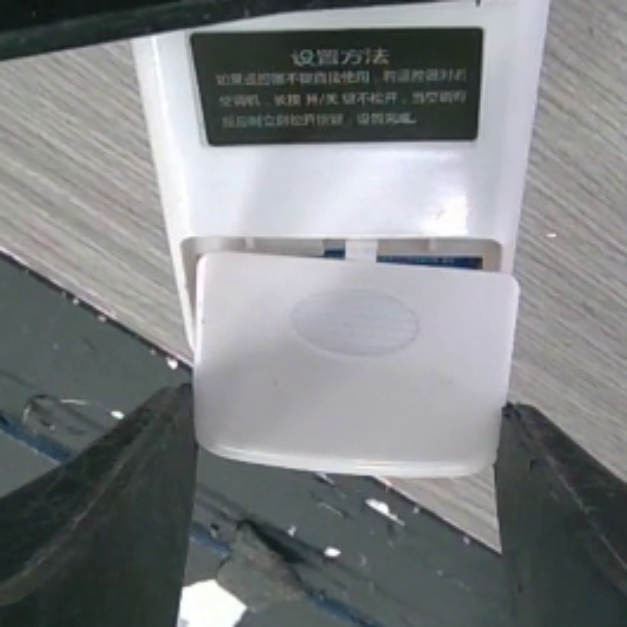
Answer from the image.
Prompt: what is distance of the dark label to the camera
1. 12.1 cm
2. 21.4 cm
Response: 1

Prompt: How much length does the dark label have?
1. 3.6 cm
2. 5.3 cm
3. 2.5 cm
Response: 1

